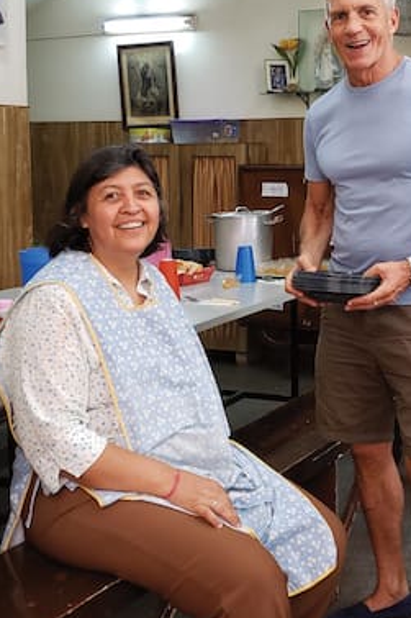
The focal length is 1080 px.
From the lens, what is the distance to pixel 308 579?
2037mm

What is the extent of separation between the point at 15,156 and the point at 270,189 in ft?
6.99

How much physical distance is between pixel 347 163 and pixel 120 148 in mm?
521

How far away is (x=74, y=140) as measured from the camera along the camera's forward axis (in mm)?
6784

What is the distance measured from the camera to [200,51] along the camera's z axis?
20.8 feet

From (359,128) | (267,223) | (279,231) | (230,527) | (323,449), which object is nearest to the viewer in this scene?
(230,527)

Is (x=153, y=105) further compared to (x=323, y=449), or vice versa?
(x=153, y=105)

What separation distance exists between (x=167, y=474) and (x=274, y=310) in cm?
391

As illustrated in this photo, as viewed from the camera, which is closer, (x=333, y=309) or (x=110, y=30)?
(x=333, y=309)

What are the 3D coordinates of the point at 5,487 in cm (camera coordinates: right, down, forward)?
(-67, 60, 362)

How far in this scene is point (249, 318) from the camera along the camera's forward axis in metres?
6.05

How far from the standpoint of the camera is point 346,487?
3.96m

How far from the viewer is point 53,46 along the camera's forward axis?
22.3 ft

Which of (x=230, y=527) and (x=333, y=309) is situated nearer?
(x=230, y=527)

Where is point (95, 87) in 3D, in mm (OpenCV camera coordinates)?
(-666, -1343, 6703)

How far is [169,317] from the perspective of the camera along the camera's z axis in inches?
85.6

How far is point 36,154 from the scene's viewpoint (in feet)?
22.6

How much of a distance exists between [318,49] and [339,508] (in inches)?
118

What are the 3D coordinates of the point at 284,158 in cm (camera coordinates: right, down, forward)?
(45, -85, 618)

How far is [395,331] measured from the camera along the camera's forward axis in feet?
7.77

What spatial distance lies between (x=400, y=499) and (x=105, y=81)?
15.0 ft

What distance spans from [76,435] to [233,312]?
1286 millimetres

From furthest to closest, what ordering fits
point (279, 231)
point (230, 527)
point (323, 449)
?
point (279, 231)
point (323, 449)
point (230, 527)
